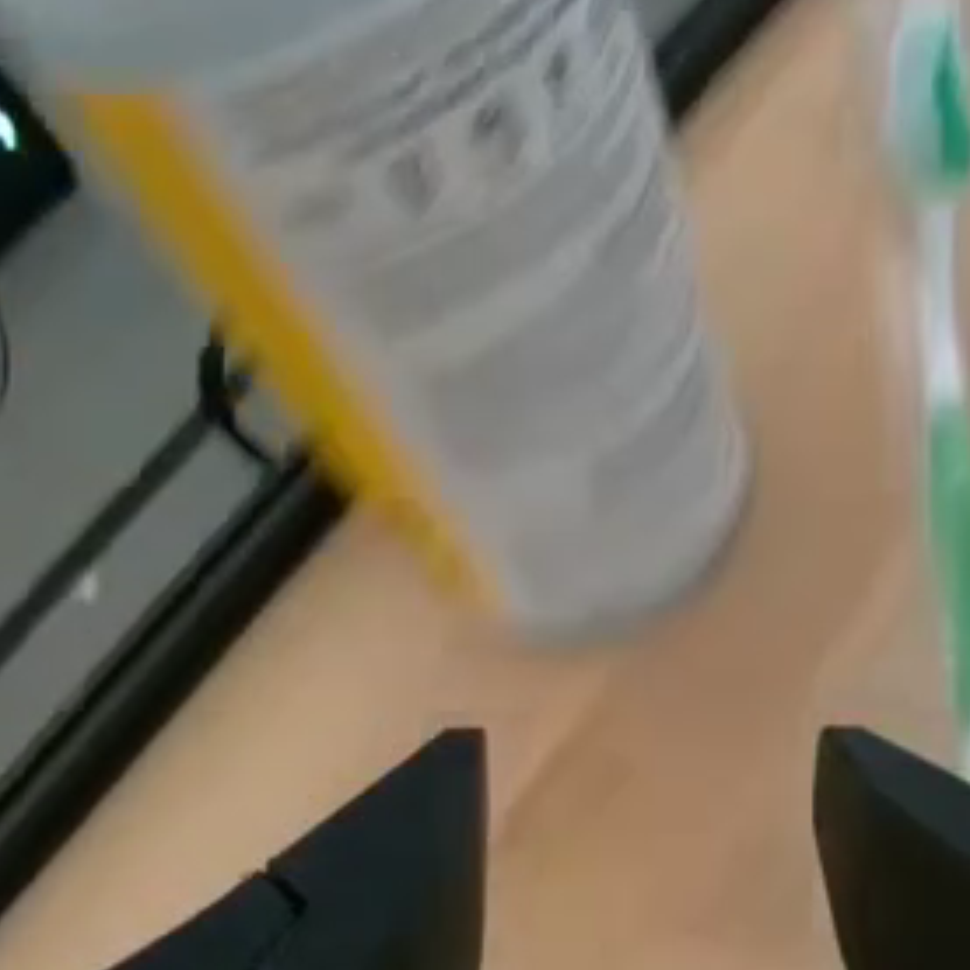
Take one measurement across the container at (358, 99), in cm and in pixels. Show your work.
Actual size ≈ 9.8 cm
Edge pixels: (224, 329), (632, 10)
Size in pixels = √((632 - 224)² + (329 - 10)²) = 518 px
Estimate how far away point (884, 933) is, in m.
0.088
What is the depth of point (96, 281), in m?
2.016
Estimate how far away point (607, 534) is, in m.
0.273
